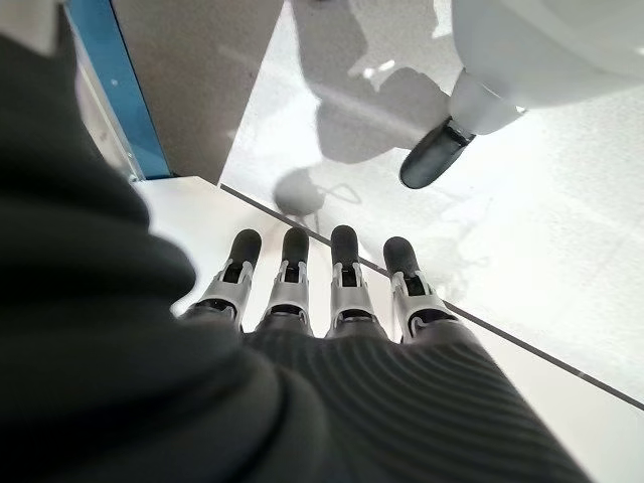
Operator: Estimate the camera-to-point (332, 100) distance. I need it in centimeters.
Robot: 53.1 cm
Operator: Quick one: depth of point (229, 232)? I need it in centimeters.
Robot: 41.5 cm
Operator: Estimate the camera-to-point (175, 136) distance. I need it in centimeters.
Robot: 64.4 cm
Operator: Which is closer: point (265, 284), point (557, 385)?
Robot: point (265, 284)
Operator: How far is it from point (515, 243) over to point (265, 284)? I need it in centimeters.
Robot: 43.5 cm
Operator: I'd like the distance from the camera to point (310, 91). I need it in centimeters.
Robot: 53.9 cm
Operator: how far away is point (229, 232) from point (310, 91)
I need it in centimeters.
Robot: 30.9 cm
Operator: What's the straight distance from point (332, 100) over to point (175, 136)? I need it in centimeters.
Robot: 34.1 cm
